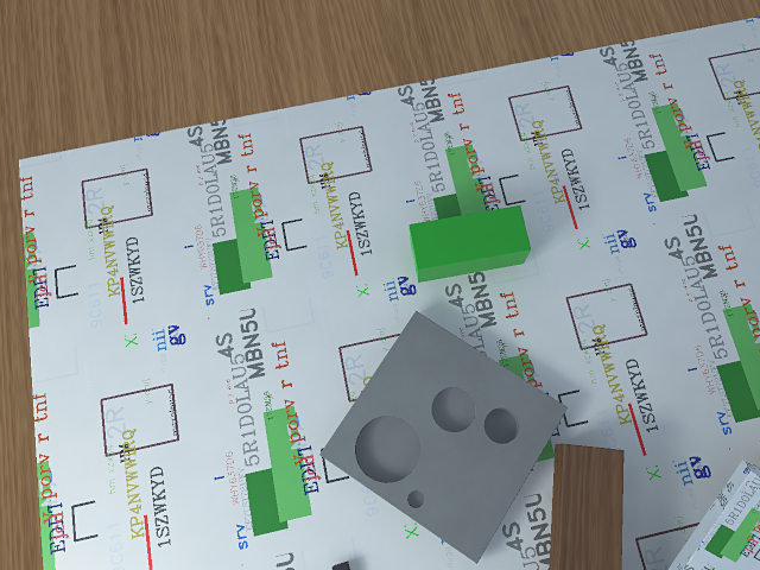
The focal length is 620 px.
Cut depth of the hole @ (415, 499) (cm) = 0.5
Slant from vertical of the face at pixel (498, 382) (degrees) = 90
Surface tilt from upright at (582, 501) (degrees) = 90
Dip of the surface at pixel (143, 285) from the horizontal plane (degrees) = 0
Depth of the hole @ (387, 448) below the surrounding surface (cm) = 1.0
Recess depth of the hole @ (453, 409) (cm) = 0.9
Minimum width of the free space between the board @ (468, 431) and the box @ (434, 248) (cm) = 3.0
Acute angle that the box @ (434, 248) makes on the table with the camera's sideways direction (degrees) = 9
